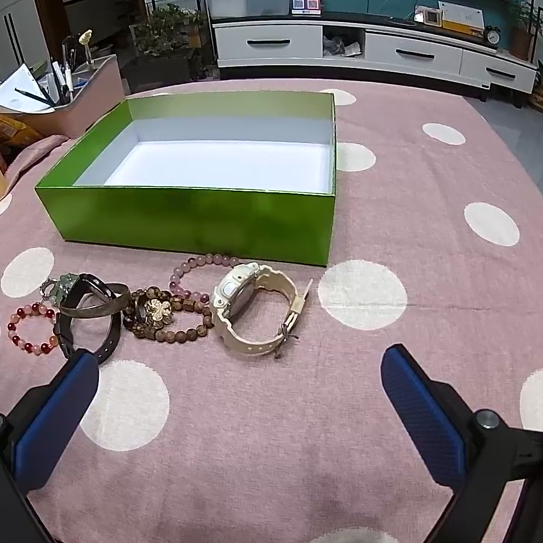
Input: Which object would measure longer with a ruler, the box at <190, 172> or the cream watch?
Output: the box
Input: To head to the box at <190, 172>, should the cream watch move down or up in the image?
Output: up
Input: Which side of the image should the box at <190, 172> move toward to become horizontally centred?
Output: right
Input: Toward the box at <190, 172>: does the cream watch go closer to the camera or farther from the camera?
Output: farther
